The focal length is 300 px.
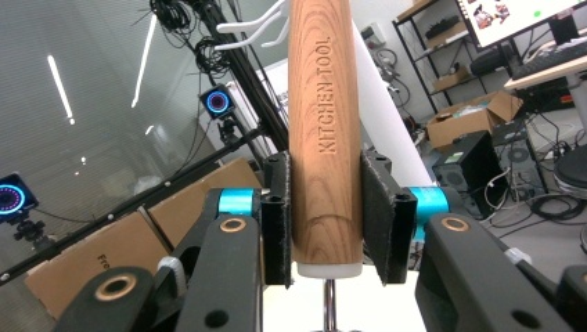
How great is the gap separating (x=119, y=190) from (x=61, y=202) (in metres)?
0.381

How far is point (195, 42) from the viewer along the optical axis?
4.648 feet

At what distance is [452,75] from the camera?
8.901ft

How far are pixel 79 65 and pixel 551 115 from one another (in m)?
3.431

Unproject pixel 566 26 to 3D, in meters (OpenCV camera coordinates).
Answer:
(1.146, -0.581, 1.256)

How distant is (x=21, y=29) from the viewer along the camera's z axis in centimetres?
213.7

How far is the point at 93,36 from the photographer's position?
233.2 cm

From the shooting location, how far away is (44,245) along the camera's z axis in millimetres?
1027

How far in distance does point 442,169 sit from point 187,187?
1610 millimetres

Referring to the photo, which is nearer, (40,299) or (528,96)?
(40,299)

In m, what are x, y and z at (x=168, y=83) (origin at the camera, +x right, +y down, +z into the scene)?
(-1.067, -0.699, 2.561)

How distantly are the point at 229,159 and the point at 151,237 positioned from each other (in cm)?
77.2

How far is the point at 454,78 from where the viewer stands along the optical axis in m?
2.701

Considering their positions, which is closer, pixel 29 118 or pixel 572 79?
pixel 572 79

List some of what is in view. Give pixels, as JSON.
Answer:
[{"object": "wooden handle", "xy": [326, 132]}]

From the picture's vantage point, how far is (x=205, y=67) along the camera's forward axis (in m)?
1.345

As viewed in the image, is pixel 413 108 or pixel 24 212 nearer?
pixel 24 212

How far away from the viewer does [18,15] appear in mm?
2135
